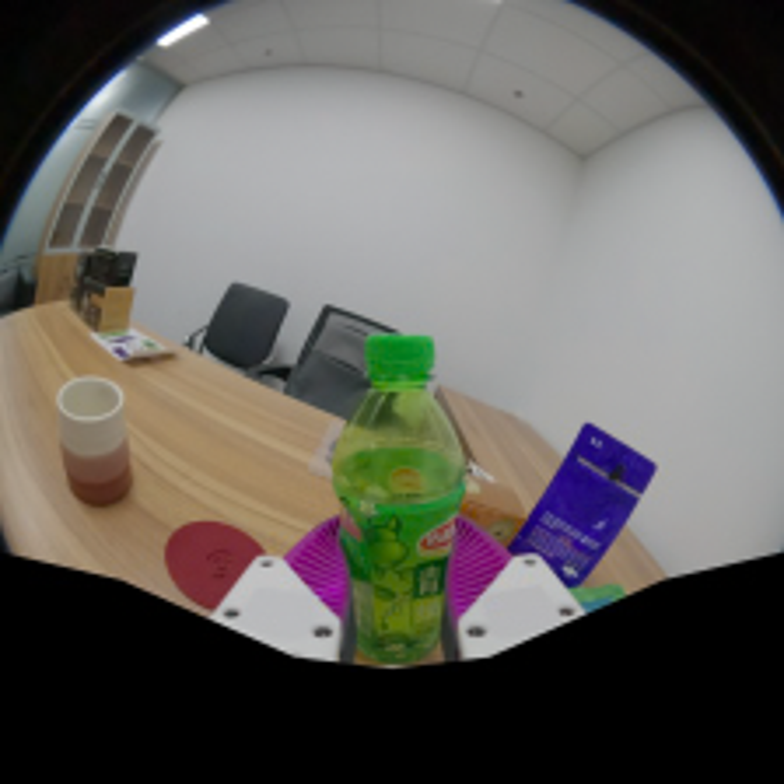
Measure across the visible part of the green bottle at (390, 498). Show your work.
Real size ≈ 4.1 cm
Edge pixels: (337, 498), (460, 498)
Size in the image = 460 - 337 = 123 px
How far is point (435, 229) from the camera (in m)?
1.424
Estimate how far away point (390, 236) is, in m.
1.436
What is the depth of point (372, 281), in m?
1.494
